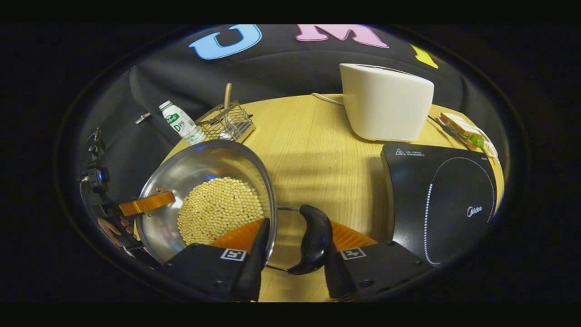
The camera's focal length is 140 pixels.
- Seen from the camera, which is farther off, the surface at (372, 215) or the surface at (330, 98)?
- The surface at (330, 98)
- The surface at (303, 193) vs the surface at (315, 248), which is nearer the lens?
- The surface at (315, 248)
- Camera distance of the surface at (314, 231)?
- 4.0 in
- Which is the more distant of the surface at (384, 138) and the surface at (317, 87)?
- The surface at (317, 87)
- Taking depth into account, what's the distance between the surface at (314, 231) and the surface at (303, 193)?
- 3.7 in
